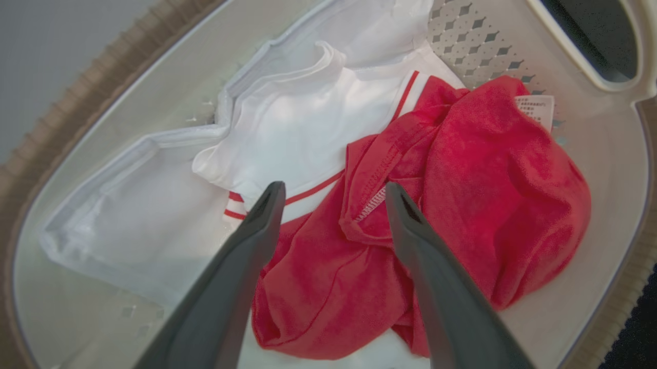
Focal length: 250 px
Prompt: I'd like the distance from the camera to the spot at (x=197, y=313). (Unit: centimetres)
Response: 5.9 centimeters

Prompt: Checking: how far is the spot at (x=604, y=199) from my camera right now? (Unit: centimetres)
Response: 13.9 centimeters

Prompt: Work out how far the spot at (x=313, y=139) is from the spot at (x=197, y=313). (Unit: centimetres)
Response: 15.4 centimeters

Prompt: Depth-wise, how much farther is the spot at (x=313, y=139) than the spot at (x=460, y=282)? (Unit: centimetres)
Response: 13.2 centimeters

